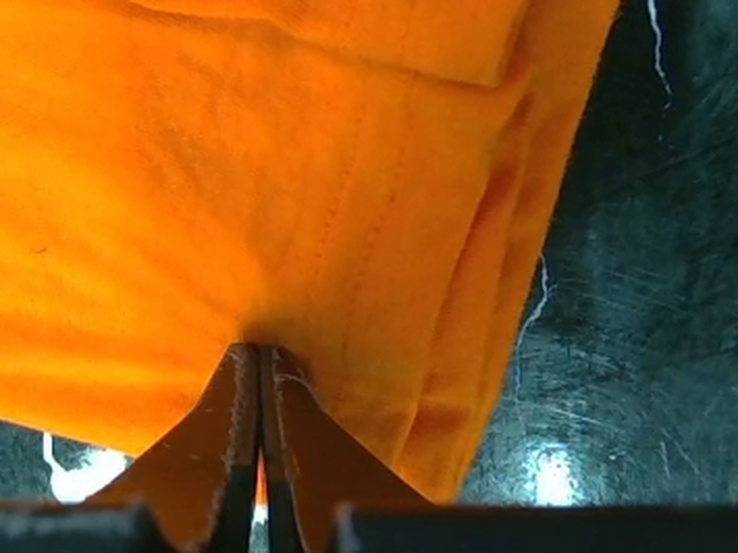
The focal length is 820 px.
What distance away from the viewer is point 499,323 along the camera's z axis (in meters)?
0.14

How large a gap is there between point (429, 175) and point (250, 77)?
0.03m

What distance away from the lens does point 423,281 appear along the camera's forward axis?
0.434 ft

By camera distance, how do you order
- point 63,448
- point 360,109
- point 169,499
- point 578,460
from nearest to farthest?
point 169,499 < point 360,109 < point 578,460 < point 63,448

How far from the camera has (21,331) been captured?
0.15 m

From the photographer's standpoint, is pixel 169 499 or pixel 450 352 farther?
pixel 450 352

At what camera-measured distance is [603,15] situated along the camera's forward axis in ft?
0.37

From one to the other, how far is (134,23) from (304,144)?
0.106ft

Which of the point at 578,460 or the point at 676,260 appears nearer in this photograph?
the point at 676,260

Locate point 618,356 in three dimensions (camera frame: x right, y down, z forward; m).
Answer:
(0.041, 0.013, 0.141)

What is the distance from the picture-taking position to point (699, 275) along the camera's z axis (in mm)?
132

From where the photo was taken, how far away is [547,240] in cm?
13.2

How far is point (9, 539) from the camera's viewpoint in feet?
0.10

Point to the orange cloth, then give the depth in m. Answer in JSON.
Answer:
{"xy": [115, 63], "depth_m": 0.125}

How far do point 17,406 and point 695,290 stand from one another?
0.13m

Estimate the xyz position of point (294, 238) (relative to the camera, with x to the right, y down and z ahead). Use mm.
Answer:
(-12, -6, 132)

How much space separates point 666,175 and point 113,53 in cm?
8.6

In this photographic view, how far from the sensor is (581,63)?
11.6 cm
